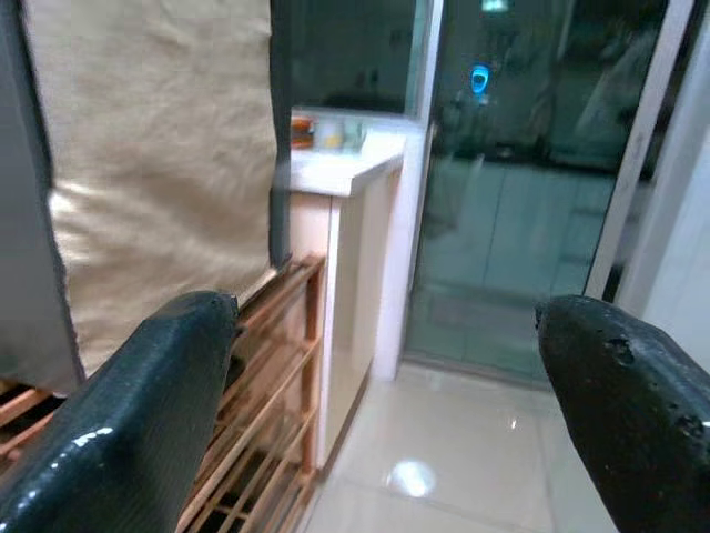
Operator: Who's closer to the camera, the surface at column 653, row 215 or the beige cloth at column 155, row 167?
Robot: beige cloth at column 155, row 167
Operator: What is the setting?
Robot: It is an indoor home space with a shiny tiled floor and a glass door.
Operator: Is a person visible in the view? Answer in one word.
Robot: No
Operator: Would you say the white counter at column 340, row 167 lies more than 170 cm from where the camera is?
Robot: nope
Operator: Depth reading at the surface at column 210, row 24? I need it in centimetres. Digits only.
Robot: 43.3
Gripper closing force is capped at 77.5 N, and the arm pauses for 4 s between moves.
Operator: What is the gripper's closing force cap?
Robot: 77.5 N
Operator: What distance separates the surface at column 285, row 416 from the camera? I need it in centimetres. Digits only.
Robot: 98.3
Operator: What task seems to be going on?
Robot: Unclear; the gripper is holding nothing
